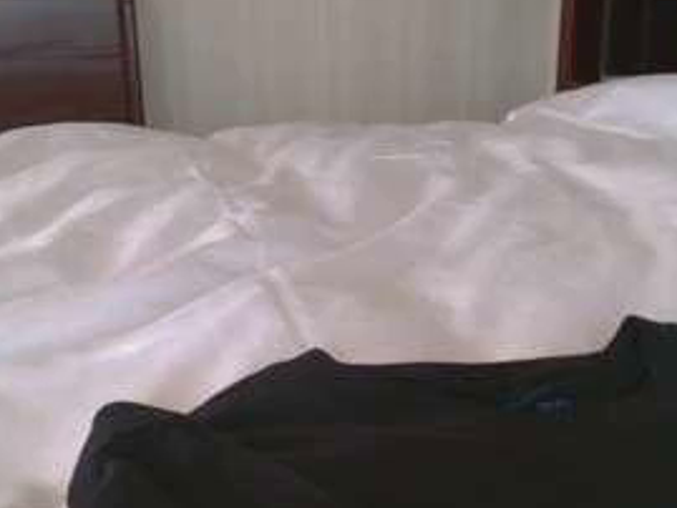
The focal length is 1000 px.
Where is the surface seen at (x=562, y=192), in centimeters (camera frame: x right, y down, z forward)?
(20.7, -5.5, 93.0)

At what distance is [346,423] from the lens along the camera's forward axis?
42.0 cm

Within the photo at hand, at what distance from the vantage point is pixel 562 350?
521mm

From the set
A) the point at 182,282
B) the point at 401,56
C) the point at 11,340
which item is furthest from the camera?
the point at 401,56

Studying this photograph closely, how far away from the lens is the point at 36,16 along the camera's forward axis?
2837 mm

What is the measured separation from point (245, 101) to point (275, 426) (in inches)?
125.77

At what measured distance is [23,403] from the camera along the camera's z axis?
1.584ft

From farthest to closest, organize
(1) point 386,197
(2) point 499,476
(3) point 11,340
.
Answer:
(1) point 386,197
(3) point 11,340
(2) point 499,476

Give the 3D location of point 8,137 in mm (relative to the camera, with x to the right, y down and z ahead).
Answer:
(-415, -145, 1281)

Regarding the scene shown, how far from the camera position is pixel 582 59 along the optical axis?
12.171 ft

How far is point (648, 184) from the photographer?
93.5 centimetres

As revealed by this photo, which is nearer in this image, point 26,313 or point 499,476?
point 499,476

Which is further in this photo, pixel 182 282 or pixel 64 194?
pixel 64 194

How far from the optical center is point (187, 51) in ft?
11.342

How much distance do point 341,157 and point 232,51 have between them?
2.489m

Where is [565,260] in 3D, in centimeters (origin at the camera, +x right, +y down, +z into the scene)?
(15.6, 0.5, 68.8)

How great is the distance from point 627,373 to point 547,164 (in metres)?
0.665

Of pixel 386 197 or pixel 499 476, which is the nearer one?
pixel 499 476

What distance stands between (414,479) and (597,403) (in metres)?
0.125

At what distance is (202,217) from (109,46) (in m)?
2.227

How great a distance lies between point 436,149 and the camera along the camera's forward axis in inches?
46.44

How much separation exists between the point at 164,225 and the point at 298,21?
2848 millimetres

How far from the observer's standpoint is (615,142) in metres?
1.232
